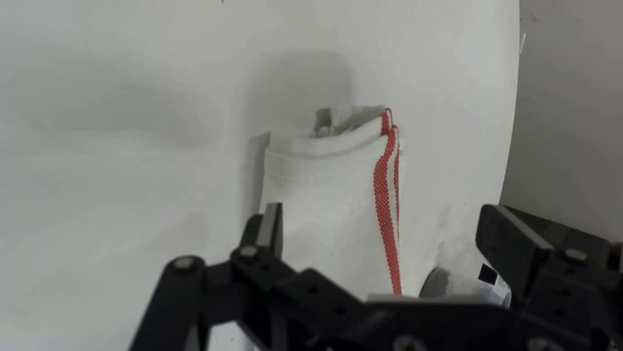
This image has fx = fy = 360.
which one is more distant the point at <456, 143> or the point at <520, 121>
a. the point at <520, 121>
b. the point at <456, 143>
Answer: a. the point at <520, 121>
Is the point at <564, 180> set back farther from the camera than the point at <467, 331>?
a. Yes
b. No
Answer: a. Yes
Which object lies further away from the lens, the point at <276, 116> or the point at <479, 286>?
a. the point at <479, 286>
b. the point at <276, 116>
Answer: a. the point at <479, 286>
